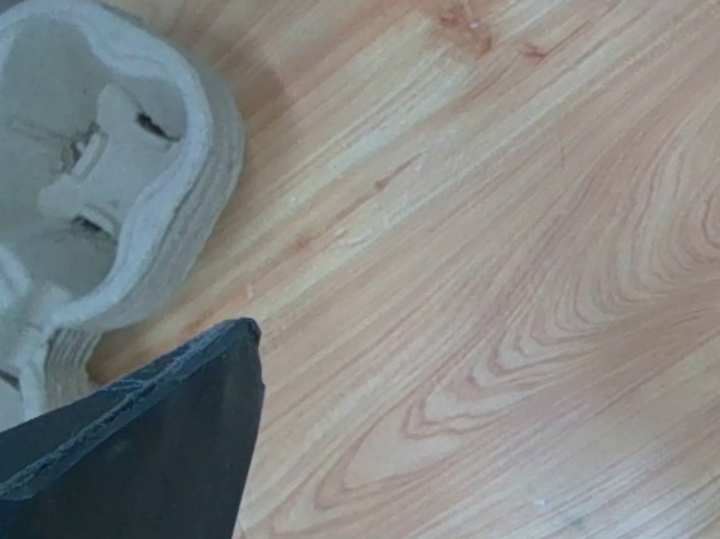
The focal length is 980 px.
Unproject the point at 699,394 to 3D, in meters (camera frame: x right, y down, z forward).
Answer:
(0.116, 0.043, 0.322)

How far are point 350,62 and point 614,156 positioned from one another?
111 millimetres

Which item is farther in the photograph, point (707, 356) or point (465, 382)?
point (465, 382)

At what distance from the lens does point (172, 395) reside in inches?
4.70

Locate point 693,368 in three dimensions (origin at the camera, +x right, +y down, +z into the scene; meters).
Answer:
(0.115, 0.035, 0.323)

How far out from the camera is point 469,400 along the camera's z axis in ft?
1.160

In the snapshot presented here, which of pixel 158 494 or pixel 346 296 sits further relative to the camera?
pixel 346 296

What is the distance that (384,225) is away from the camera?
373mm

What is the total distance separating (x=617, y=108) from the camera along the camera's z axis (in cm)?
34.2

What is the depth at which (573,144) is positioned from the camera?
347 mm

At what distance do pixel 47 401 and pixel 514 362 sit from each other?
158 millimetres

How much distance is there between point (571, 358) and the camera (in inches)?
13.40

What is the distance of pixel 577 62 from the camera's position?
0.349 meters

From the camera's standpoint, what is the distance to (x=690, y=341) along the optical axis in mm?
325

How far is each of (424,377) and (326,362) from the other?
0.128 feet

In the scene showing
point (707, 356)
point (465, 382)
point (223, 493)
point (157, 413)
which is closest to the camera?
point (157, 413)

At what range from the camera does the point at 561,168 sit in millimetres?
348

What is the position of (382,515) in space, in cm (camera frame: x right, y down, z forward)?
(1.0, 8.9, 36.2)

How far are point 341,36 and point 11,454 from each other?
0.308 m

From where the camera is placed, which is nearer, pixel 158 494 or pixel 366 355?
pixel 158 494

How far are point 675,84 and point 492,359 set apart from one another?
0.119 metres

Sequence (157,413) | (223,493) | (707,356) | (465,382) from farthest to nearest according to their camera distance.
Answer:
(465,382) > (707,356) > (223,493) > (157,413)

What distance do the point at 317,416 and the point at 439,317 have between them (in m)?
0.060
